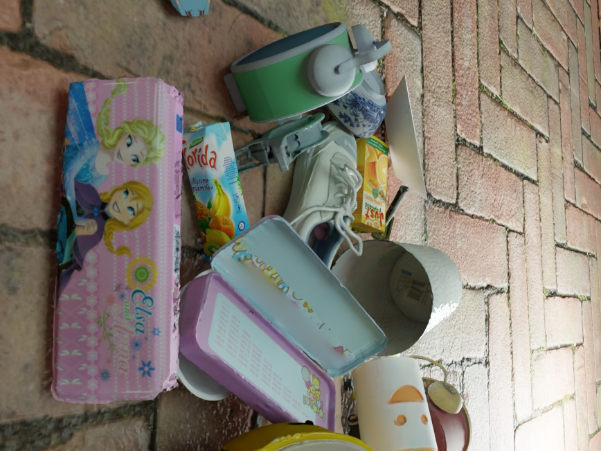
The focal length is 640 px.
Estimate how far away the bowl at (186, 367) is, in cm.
55.0
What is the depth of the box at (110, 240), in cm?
48.6
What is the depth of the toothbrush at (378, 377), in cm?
82.7
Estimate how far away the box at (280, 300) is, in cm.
56.3
